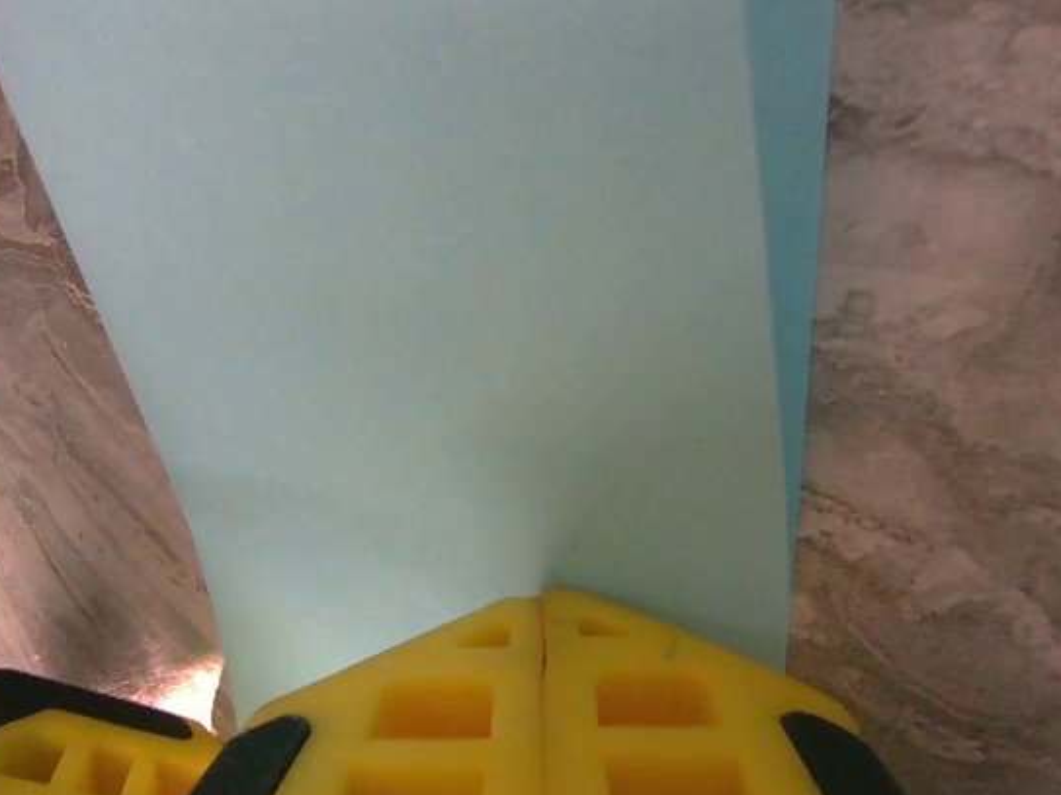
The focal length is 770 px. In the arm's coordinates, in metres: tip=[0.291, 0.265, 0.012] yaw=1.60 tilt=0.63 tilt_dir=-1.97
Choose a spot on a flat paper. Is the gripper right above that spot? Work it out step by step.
Flat paper: at (438, 225)
Going straight down, the gripper lands at: (552, 626)
Error right in the image ≈ -0.013 m
Error up in the image ≈ 0.049 m
Image right, in the arm's axes = (cos(yaw), sin(yaw)) = (cos(1.60), sin(1.60)) = (-0.029, 1.000)
Image up, in the arm's axes = (-sin(yaw), cos(yaw)) = (-1.000, -0.029)
Move = error right × image right + error up × image up = -0.013 × (-0.029, 1.000) + 0.049 × (-1.000, -0.029) = (-0.049, -0.014) m
New position = tip + move = (0.291, 0.265) + (-0.049, -0.014) = (0.242, 0.251) m
Distance to move = √((-0.049)² + (-0.014)²) = 0.051 m
Lined up (within 0.02 m)? 0.051 ≥ 0.02, so no
